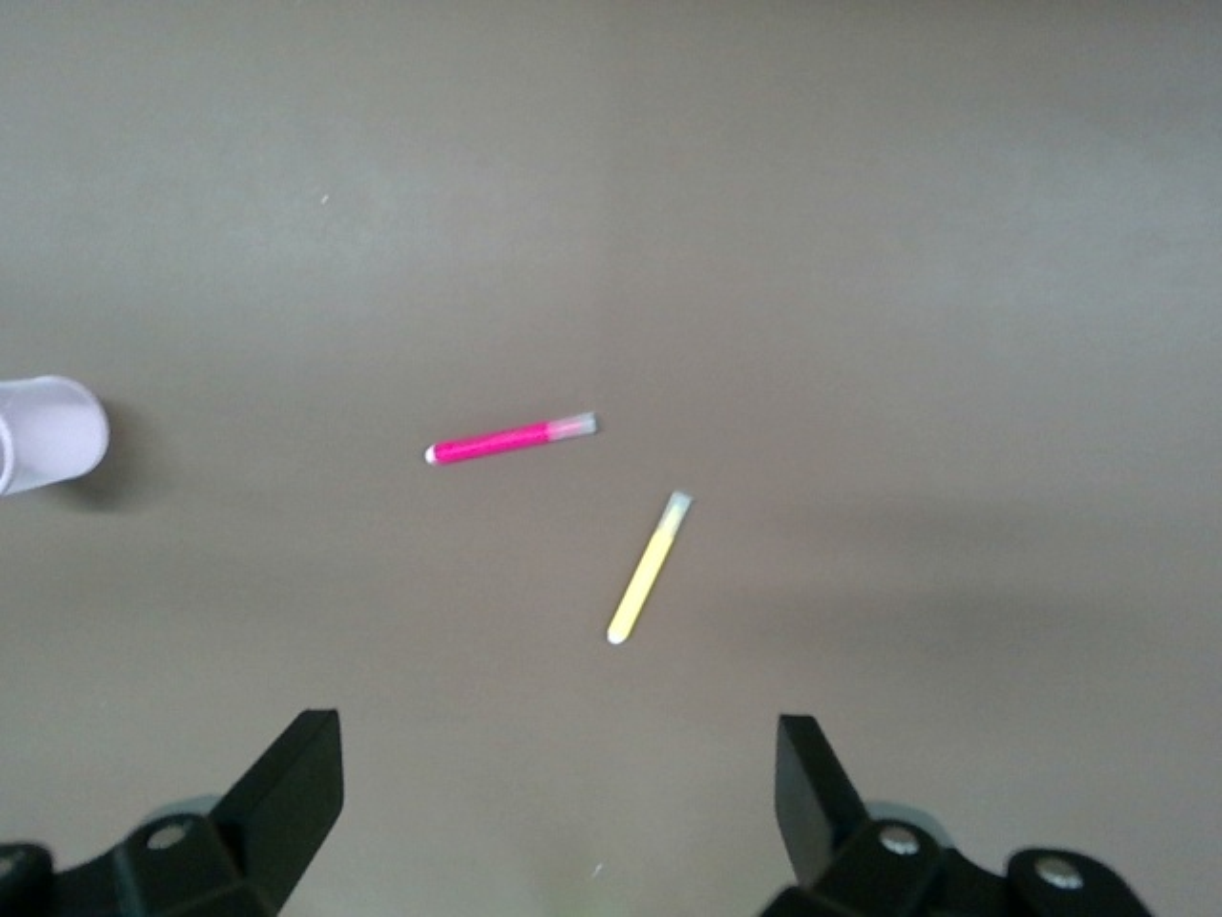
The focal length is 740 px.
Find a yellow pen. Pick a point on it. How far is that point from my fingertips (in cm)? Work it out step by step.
Where the fingertips would meet: at (567, 730), depth: about 16.4 cm
Yellow pen: at (648, 566), depth: about 58.9 cm
Forward = object depth - fingertip depth = 58.9 - 16.4 = 42.5 cm
Right of the fingertips: about 3.7 cm
Down from the fingertips: about 2.4 cm
Straight-line distance = sqrt(forward^2 + right^2 + down^2) = sqrt(42.5^2 + 3.7^2 + 2.4^2) = 42.7 cm
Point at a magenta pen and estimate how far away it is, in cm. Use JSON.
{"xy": [508, 440], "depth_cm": 57.6}
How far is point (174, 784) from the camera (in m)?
0.64
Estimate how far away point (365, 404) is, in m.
0.58
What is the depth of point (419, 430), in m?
0.58
